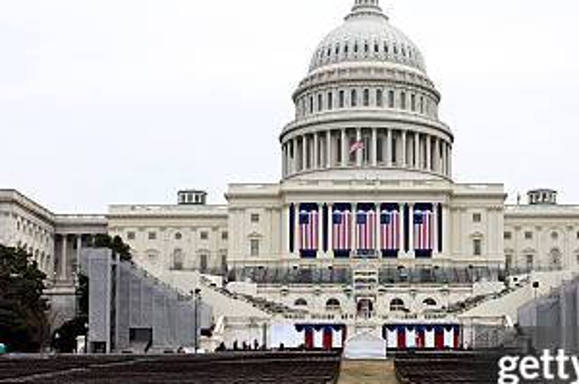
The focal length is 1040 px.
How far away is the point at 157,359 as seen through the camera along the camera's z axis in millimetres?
62890

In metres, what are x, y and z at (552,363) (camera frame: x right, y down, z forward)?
(4.74, 3.09, 18.29)

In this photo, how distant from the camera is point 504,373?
18407 millimetres

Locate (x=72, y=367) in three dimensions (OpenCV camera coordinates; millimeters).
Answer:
(-10698, 8702, 51821)

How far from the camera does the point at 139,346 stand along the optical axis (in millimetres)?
79599

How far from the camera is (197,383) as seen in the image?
3242 cm

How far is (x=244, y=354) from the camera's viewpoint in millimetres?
73466

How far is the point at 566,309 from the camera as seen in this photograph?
46344mm

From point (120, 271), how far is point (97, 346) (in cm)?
579

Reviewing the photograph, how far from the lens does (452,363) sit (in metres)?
49.9

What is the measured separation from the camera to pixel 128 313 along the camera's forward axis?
3125 inches

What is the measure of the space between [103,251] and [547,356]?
55306 millimetres

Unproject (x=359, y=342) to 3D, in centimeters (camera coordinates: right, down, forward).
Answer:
(484, 1037, 7091)

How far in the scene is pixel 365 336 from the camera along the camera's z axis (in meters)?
72.0
